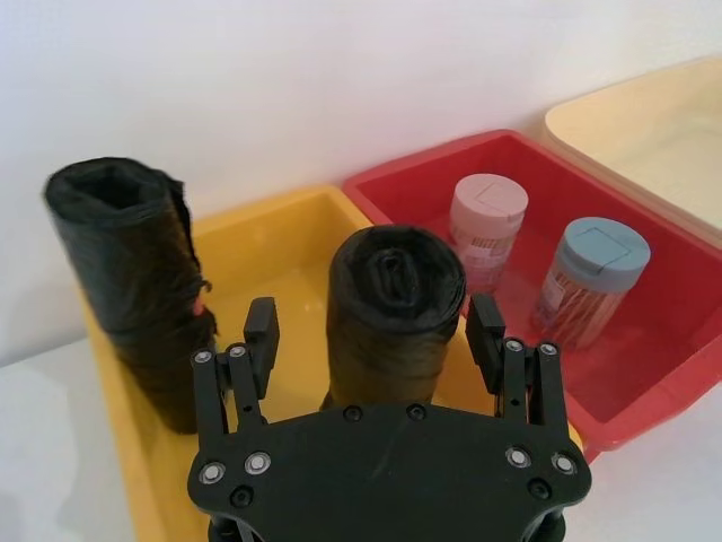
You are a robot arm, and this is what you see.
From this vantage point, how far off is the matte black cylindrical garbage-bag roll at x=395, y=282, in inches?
5.4 in
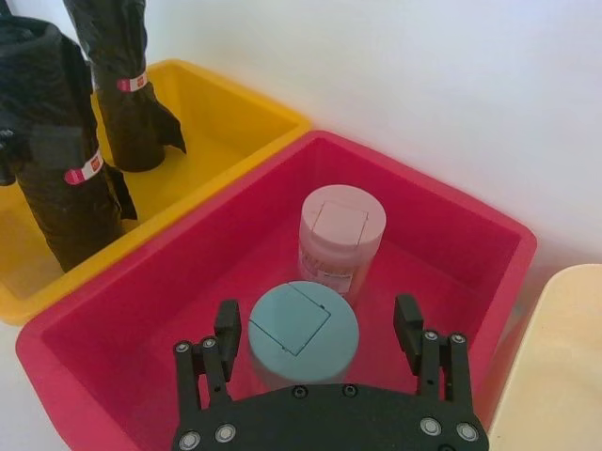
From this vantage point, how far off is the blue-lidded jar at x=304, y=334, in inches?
6.3 in
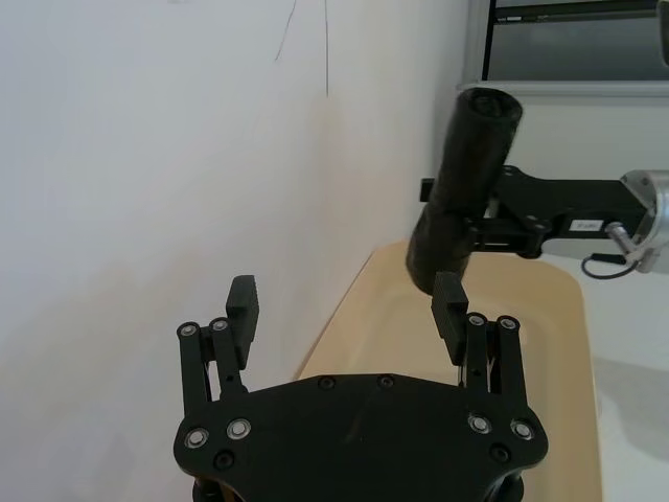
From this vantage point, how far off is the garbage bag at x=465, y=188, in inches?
9.9 in
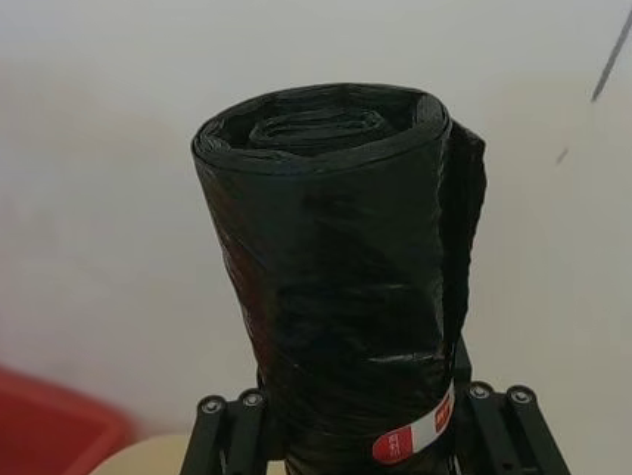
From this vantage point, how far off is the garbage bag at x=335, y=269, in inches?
3.8 in
